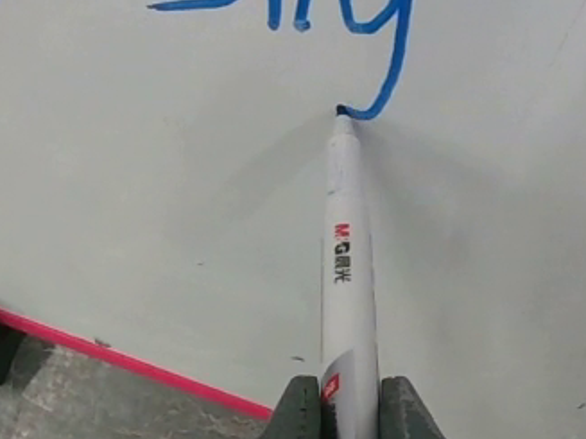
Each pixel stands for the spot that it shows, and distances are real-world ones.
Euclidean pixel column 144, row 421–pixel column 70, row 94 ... 131 millimetres
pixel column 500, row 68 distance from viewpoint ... 168 millimetres
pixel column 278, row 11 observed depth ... 178 millimetres
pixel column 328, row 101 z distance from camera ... 186 millimetres
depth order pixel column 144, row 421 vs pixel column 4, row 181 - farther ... pixel column 144, row 421
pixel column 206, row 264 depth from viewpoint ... 230 millimetres
